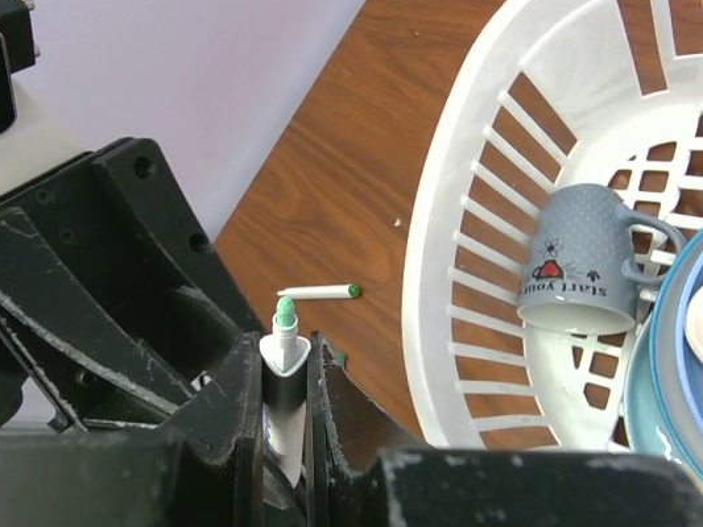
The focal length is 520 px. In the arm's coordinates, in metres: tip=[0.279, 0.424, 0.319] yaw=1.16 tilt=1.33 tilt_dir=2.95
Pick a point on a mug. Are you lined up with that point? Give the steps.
Mug: at (580, 278)
Spot straight below the gripper: (576, 425)
Gap right in the picture: about 0.036 m
Gap up in the picture: about 0.077 m
Picture right, in the arm's axes = (cos(yaw), sin(yaw)) = (cos(1.16), sin(1.16)) = (0.399, 0.917)
Picture up, in the arm's axes = (-sin(yaw), cos(yaw)) = (-0.917, 0.399)
Move = gap right * picture right + gap up * picture up = 0.036 * (0.399, 0.917) + 0.077 * (-0.917, 0.399) = (-0.056, 0.064) m
Goal = tip + move = (0.279, 0.424) + (-0.056, 0.064) = (0.223, 0.488) m
Length of the move = sqrt((-0.056)^2 + 0.064^2) = 0.085 m
Lined up (within 0.02 m)? 0.085 >= 0.02, so no
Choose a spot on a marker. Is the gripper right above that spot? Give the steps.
Marker: at (338, 291)
Spot straight below the gripper: (576, 425)
Gap right in the picture: about -0.190 m
Gap up in the picture: about 0.141 m
Picture right, in the arm's axes = (cos(yaw), sin(yaw)) = (cos(1.16), sin(1.16)) = (0.399, 0.917)
Picture up, in the arm's axes = (-sin(yaw), cos(yaw)) = (-0.917, 0.399)
Move = gap right * picture right + gap up * picture up = -0.190 * (0.399, 0.917) + 0.141 * (-0.917, 0.399) = (-0.205, -0.118) m
Goal = tip + move = (0.279, 0.424) + (-0.205, -0.118) = (0.074, 0.306) m
Length of the move = sqrt((-0.205)^2 + (-0.118)^2) = 0.237 m
Lined up (within 0.02 m)? 0.237 >= 0.02, so no
